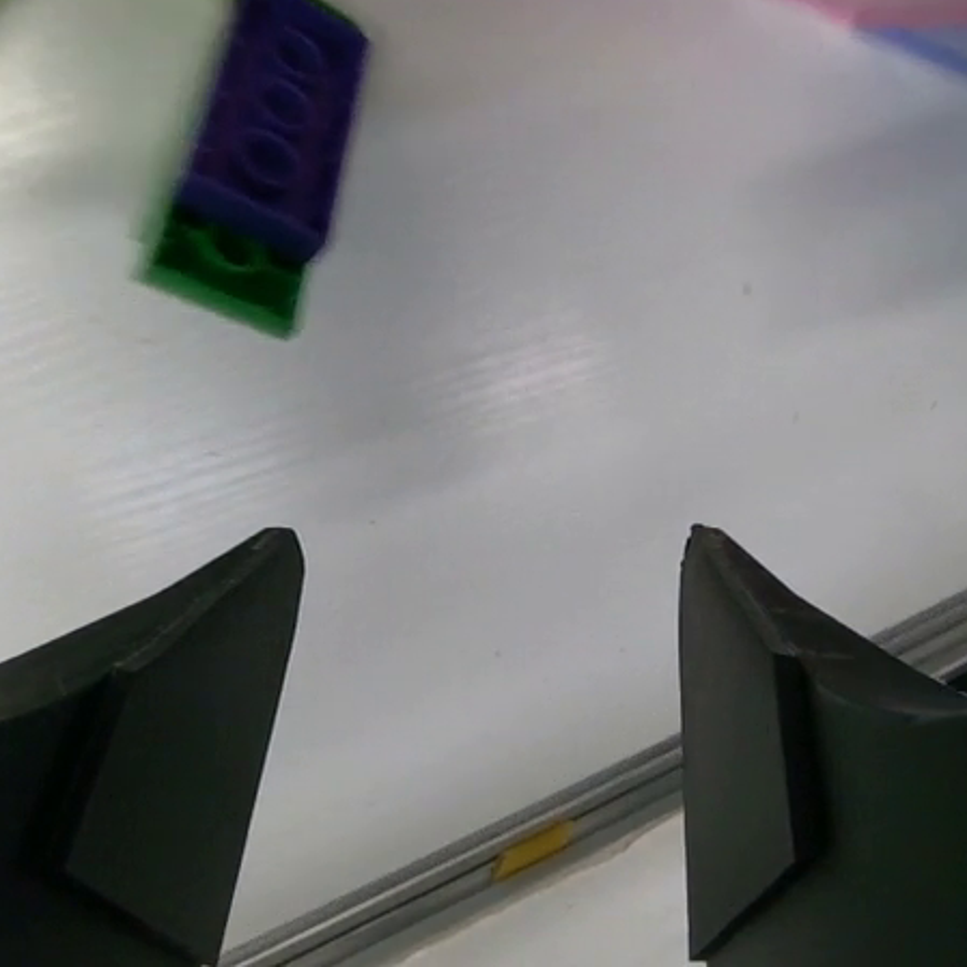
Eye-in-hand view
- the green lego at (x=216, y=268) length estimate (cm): 2.9
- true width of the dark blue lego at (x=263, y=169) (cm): 3.2
